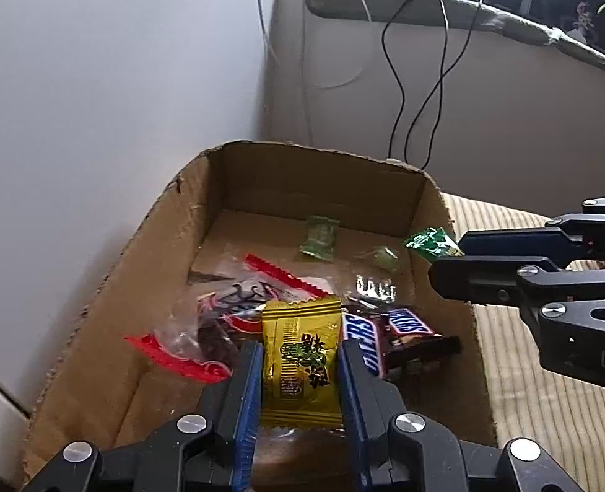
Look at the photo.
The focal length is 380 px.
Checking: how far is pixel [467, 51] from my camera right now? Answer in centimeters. Pixel [467, 51] sits about 52.7 centimeters away.
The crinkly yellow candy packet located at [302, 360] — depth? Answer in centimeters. Close to 11.4 centimeters.
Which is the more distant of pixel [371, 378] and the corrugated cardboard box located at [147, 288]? The corrugated cardboard box located at [147, 288] is deeper.
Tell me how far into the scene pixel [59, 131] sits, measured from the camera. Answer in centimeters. Looks like 16.3 centimeters.
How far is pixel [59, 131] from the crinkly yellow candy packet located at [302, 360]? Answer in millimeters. They're about 166 millimeters apart.
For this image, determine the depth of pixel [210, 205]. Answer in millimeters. It's about 282 millimeters away.
